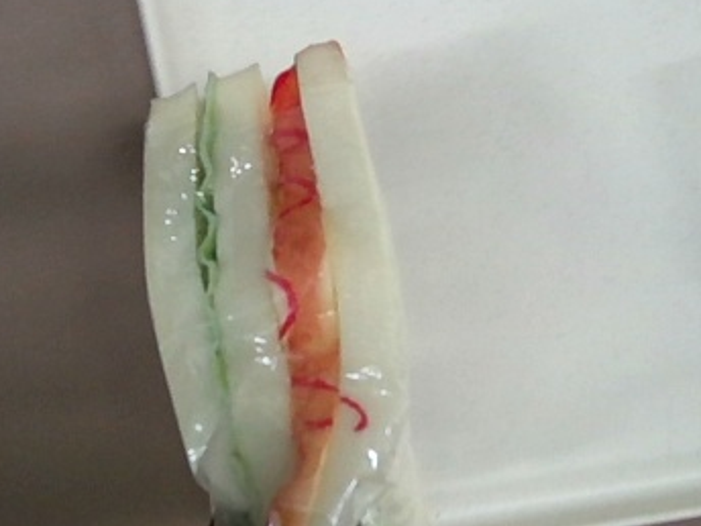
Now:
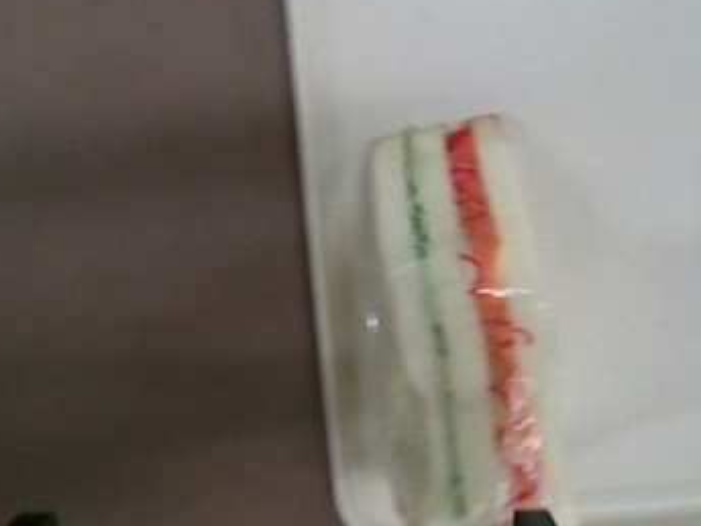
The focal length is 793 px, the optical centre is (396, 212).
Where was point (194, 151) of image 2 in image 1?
[36, 116]
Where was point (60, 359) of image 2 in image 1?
out of view
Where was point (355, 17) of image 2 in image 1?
out of view
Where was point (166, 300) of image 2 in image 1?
[24, 296]
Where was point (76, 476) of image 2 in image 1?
out of view
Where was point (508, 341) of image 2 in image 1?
moved
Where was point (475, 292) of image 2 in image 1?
moved
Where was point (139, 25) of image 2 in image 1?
out of view
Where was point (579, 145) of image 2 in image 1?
[496, 76]
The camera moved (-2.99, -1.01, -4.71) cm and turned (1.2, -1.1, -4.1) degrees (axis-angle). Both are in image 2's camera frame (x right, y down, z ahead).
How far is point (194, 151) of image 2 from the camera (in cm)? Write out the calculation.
Match in image 1: (36, 116)
Lens distortion: small
Corrected for the turn = (36, 116) rotated by (-1.2, 1.1, 4.1) degrees = (62, 109)
Disparity in x = 62 − 194 = -132 px
Pixels from centre = 62 − 396 = -334 px
Depth = (focal length × move right − pixels from centre × move ahead) / disparity = (793 × (-2.99) − (-334) × (-4.71)) / (-132) = (-2371.07 − 1573.14) / (-132) = -3944.21 / (-132) = 29.9 cm
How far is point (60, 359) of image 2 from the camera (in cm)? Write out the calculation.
Match in image 1: out of view, so can't triangulate
Estimated depth ≈ 31.4 cm
